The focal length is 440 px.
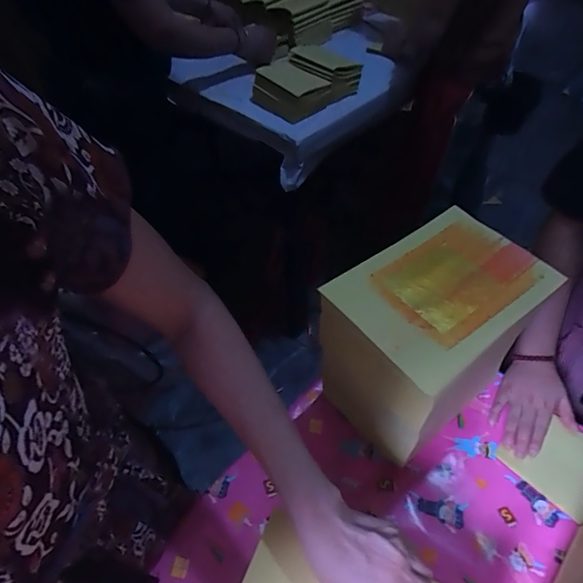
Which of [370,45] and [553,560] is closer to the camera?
[553,560]

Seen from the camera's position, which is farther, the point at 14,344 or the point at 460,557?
the point at 460,557

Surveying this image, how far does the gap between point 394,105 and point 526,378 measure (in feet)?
3.164

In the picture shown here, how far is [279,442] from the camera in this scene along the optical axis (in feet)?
1.290

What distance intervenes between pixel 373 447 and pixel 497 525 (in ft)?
0.588

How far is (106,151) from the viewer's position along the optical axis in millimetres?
302

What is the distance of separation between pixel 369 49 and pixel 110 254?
4.359 ft

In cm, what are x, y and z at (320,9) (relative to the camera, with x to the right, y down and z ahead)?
(8.8, -84.7, 133.1)

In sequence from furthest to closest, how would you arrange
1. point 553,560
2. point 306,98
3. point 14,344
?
point 306,98 > point 553,560 > point 14,344

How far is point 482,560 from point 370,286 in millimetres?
367

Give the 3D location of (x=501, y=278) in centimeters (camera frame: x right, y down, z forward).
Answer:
(23.5, -1.5, 49.6)

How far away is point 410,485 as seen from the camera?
0.601 metres

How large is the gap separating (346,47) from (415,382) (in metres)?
1.393

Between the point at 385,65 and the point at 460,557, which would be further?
the point at 385,65

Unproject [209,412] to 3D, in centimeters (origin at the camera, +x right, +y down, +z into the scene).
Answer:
(-27.3, 40.1, 146.9)

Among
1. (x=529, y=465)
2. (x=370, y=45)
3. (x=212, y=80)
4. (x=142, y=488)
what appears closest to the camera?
(x=142, y=488)

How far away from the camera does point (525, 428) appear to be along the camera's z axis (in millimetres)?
629

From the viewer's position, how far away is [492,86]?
1.221 metres

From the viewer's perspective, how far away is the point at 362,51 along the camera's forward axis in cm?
140.0

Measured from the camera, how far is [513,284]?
48.3 cm

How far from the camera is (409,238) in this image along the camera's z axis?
20.80 inches

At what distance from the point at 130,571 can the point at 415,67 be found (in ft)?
4.134

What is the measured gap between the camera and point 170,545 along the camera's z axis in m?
0.554
